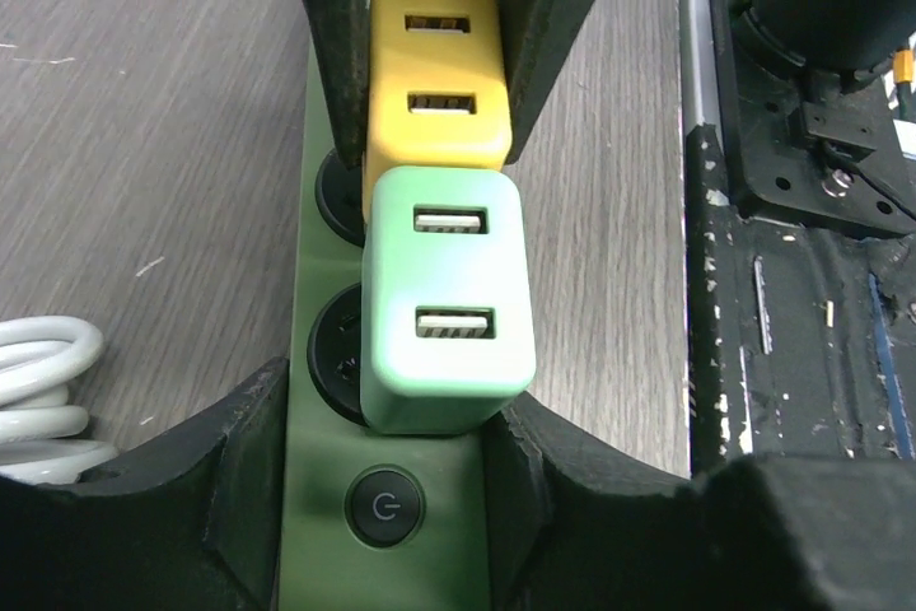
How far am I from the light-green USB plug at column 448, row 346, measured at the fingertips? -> 2.7 in
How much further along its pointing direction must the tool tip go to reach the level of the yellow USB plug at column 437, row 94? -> 0.4 in
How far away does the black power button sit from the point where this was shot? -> 4.6 in
